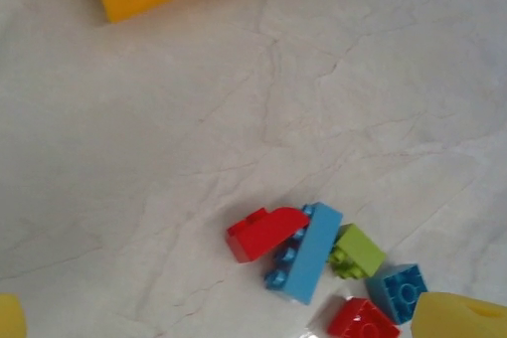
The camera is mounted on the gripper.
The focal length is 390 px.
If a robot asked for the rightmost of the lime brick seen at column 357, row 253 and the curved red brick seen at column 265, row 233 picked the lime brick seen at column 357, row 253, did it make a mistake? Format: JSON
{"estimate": "no"}

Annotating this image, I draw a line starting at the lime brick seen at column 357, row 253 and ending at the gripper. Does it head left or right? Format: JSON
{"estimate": "left"}

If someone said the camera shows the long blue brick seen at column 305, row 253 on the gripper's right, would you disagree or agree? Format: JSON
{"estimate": "agree"}

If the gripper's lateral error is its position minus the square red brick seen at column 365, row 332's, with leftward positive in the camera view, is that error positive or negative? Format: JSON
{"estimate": "positive"}

